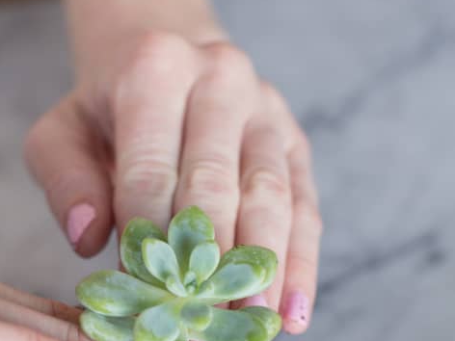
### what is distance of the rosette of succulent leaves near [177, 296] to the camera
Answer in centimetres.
48.8

